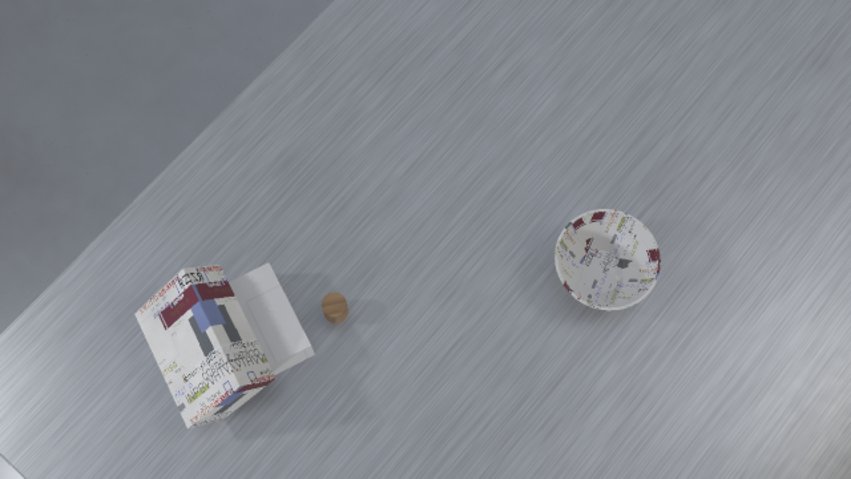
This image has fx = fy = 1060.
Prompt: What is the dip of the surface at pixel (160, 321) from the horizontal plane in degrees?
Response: 41

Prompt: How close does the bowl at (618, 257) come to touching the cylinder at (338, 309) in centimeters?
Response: 18

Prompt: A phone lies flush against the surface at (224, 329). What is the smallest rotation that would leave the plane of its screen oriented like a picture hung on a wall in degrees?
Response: 41

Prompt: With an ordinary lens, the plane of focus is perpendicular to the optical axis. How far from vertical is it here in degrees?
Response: 72

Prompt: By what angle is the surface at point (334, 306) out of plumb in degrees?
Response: 89

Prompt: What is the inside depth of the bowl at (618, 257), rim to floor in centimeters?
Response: 4

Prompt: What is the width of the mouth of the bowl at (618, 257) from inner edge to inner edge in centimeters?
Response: 8

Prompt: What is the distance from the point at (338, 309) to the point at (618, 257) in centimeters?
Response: 25

